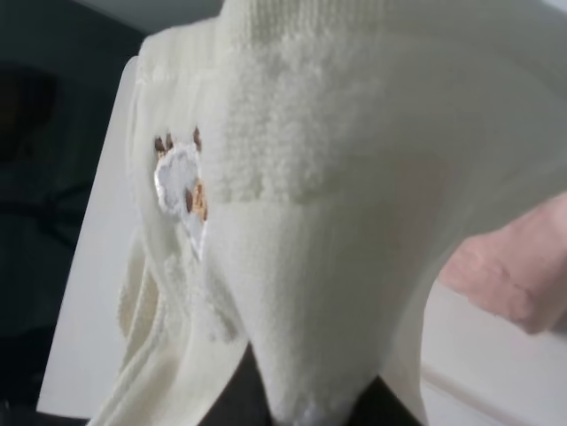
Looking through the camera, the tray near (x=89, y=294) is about 26.2 in away.
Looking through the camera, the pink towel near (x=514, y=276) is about 11.4 in away.
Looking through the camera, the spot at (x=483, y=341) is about 11.7 in away.
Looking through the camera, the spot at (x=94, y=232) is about 26.9 in away.
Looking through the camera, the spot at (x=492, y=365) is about 11.5 in away.
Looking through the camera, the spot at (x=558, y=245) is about 10.8 in away.
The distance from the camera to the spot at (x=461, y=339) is 12.0 in.
